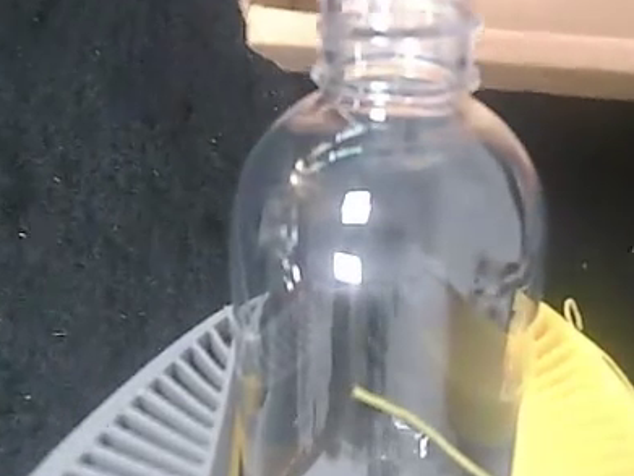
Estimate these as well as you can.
1. What is the direct line distance between the spot at pixel (44, 156) and the spot at pixel (184, 119)? Answer in centimeters. Digits only.
4.0
2. Can you tell how far the spot at pixel (86, 258) is from the camera? Answer in centimeters. Digits only.
21.2
3. Need depth of the spot at pixel (563, 378) from the camera. Answer in centimeters. Digits only.
10.5
